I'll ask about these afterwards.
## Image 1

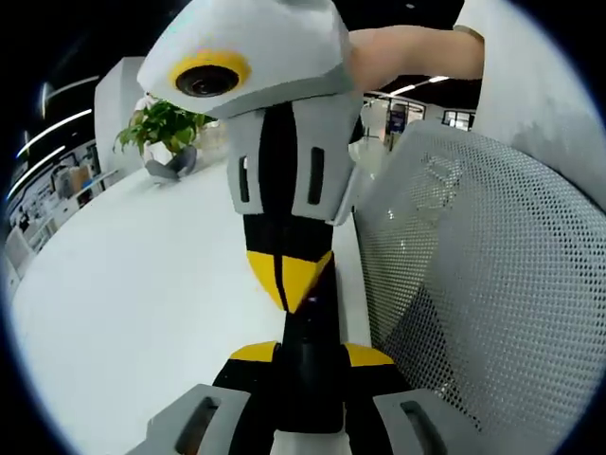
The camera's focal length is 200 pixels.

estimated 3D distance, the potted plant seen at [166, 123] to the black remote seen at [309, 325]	65 cm
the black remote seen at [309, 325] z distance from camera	11 cm
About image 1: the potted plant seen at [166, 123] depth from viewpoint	39 cm
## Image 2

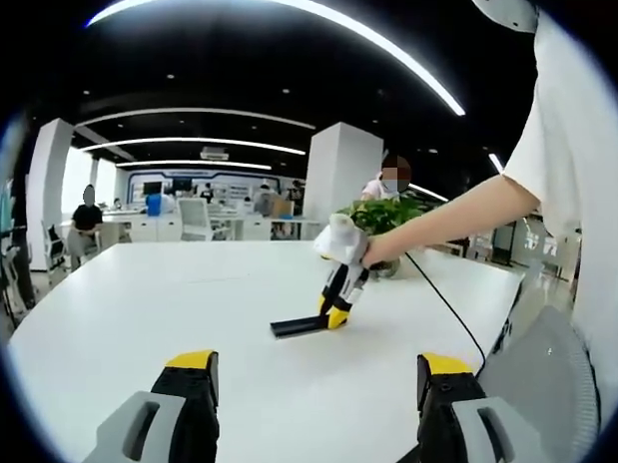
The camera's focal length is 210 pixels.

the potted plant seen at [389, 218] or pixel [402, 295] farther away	the potted plant seen at [389, 218]
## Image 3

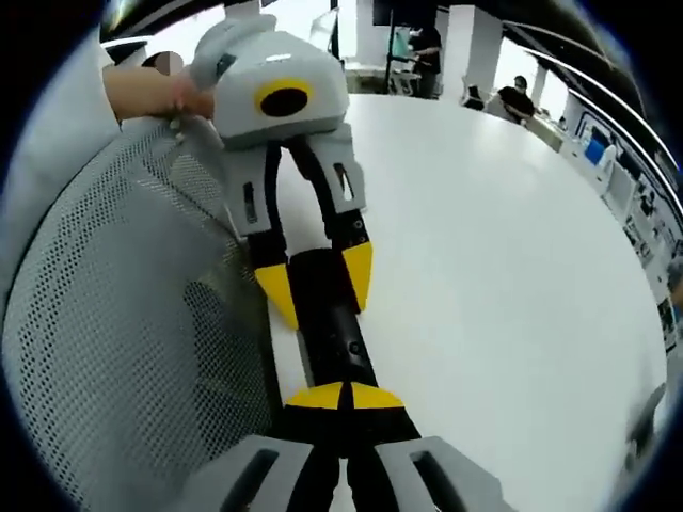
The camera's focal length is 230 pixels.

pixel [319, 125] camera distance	11 cm
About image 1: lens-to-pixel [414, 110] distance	386 cm
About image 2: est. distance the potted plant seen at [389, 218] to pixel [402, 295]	29 cm
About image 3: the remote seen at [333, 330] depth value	15 cm
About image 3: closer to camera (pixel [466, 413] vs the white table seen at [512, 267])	pixel [466, 413]
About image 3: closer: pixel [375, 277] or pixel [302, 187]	pixel [375, 277]
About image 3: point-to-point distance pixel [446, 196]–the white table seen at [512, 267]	12 cm
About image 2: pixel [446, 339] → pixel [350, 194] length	282 cm
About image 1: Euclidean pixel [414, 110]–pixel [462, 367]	580 cm
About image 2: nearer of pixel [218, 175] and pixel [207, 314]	pixel [207, 314]
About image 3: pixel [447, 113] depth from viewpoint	51 cm
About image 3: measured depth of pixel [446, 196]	25 cm
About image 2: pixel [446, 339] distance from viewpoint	32 cm
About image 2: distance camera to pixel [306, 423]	16 cm
